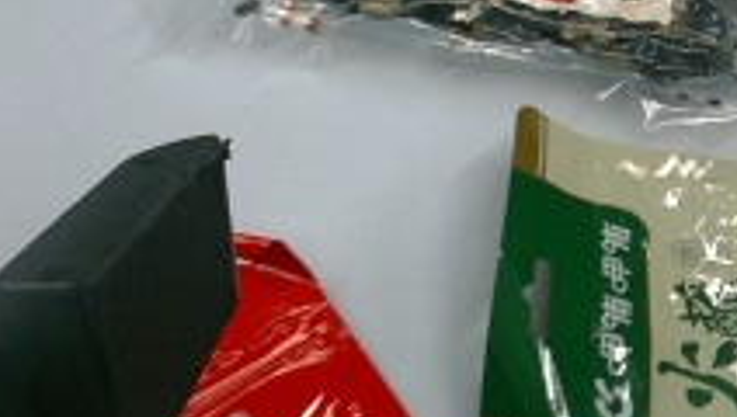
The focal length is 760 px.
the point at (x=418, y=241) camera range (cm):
24
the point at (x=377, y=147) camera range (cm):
26
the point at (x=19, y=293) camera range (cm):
8
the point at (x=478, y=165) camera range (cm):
25
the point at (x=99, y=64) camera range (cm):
29
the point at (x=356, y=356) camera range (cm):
21
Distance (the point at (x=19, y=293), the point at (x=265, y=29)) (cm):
22
